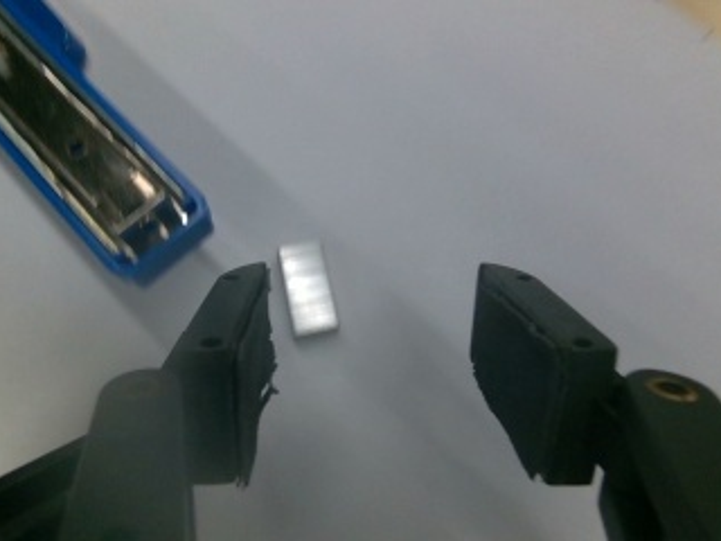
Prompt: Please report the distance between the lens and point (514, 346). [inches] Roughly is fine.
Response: About 3 in

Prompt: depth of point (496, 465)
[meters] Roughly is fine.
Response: About 0.13 m

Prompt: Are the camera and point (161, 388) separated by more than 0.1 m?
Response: No

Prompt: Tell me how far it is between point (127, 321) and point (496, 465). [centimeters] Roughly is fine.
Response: About 11 cm

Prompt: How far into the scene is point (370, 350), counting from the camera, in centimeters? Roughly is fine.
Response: About 13 cm

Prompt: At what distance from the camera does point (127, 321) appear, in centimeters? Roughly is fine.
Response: About 13 cm

